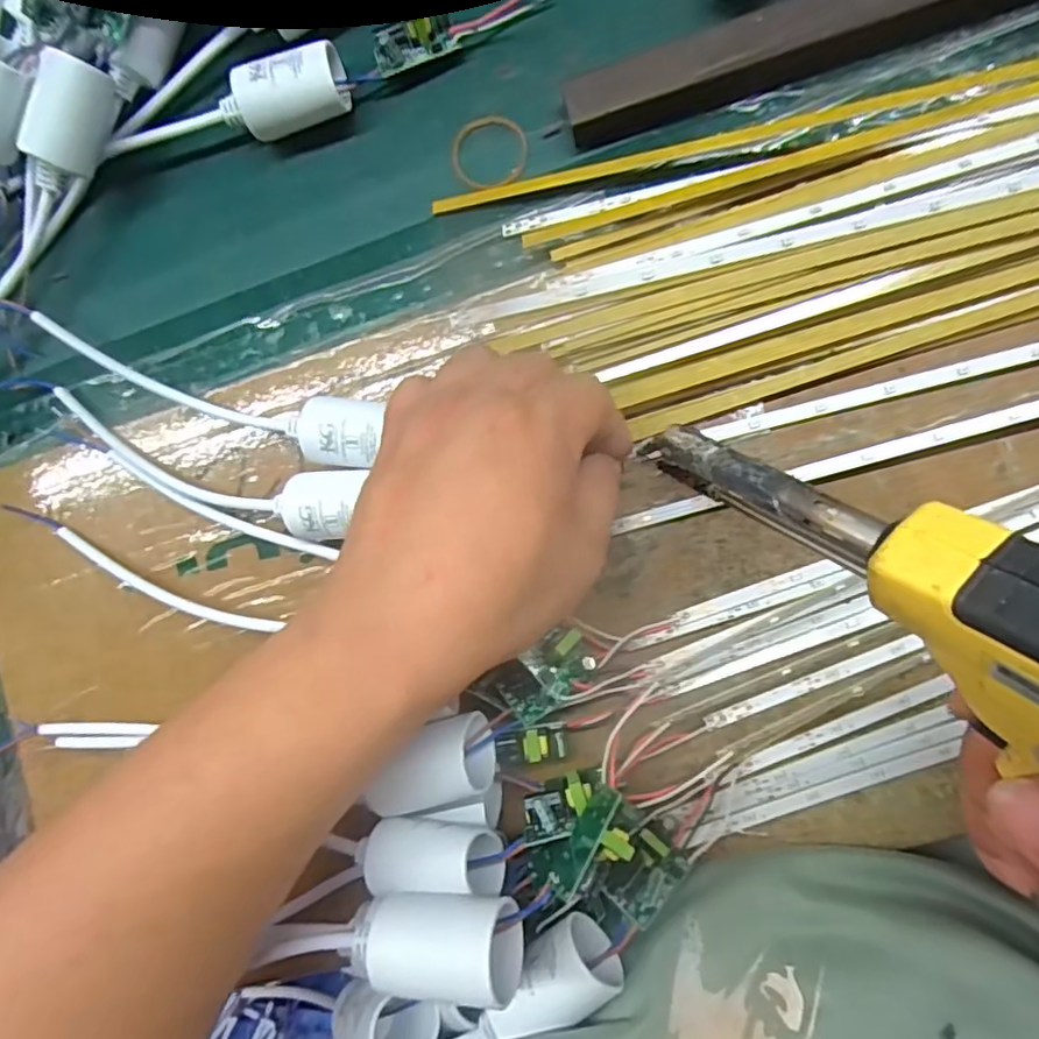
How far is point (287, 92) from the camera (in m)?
0.27
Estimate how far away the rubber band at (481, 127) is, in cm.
27.8
